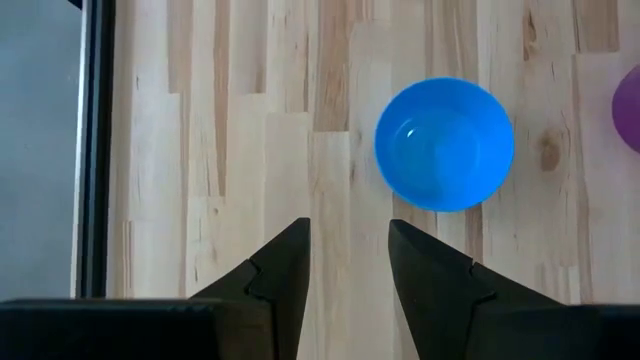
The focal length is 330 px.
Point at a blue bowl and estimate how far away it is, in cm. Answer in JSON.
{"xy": [443, 146], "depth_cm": 32.6}
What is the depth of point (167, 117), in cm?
36.5
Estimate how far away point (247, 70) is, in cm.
35.7
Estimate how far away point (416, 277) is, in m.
0.082
